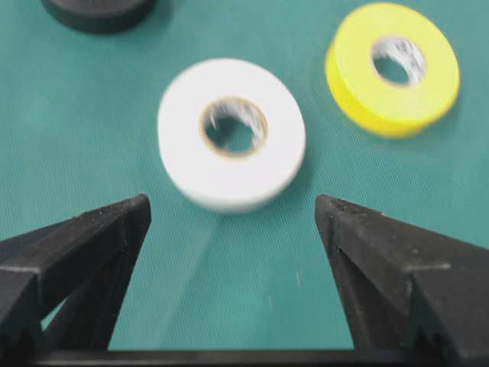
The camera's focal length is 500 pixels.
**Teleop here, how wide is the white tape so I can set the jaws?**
7.7 cm

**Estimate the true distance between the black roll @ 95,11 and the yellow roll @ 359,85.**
15.0 cm

